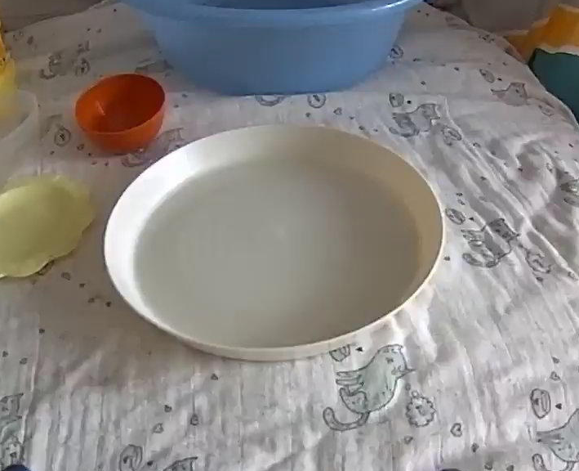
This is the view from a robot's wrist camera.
[request] Based on this photo, what's the distance between the surface at 385,361 and the surface at 571,352? Give it in cm. No need to be exact. Don't use digits.
[reply] ten centimetres
[request] Based on this photo, what's the distance between the surface at 451,323 and the surface at 326,323? Give it in cm. No need to be exact. Don't use digits.
[reply] six centimetres
[request] Based on this photo, what's the distance between the surface at 46,7 and the surface at 391,162? Give it in cm. No need to be exact. Don't use digits.
[reply] forty centimetres
[request] What's the camera depth reading for the surface at 391,162? Give it in cm. No need to be exact. Don't use digits.
[reply] thirty-seven centimetres
